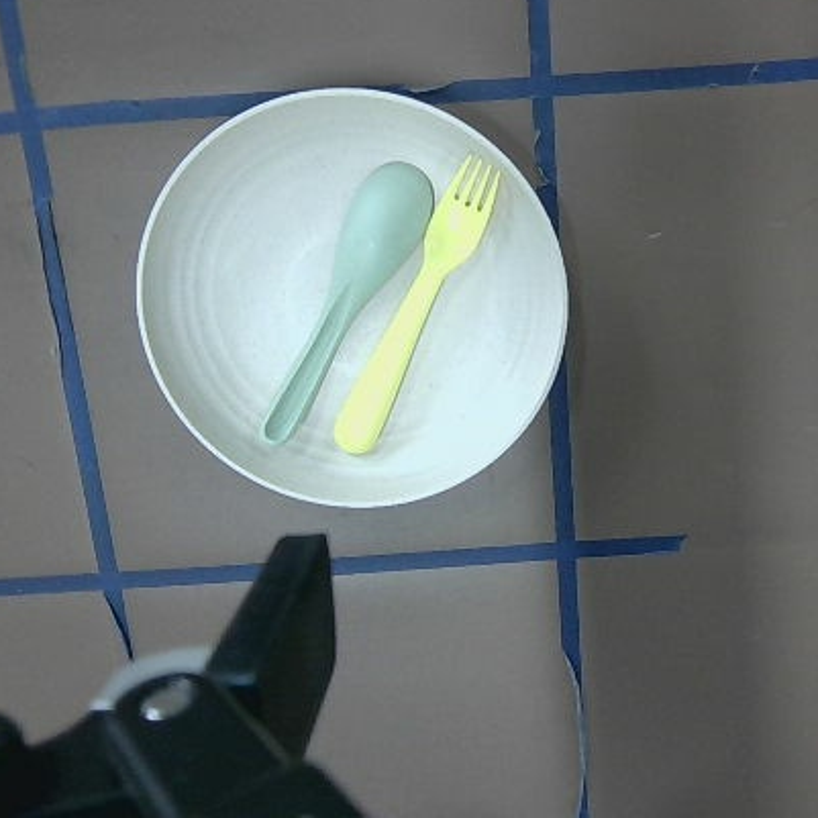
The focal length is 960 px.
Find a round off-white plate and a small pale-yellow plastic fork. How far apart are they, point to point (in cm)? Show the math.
Round off-white plate: pixel (237, 245), depth ≈ 45.8 cm
Small pale-yellow plastic fork: pixel (459, 221), depth ≈ 45.2 cm
Difference in the image plane ≈ 10.8 cm
Depth difference = 45.8 - 45.2 = 0.6 cm
Straight-line distance = √(difference in the image plane² + depth difference²) = √(10.8² + 0.6²) = 10.8 cm
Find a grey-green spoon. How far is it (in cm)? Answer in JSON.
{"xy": [388, 217], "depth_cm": 44.7}
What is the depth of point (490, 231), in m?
0.460
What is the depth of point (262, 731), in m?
0.104
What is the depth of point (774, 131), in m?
0.454
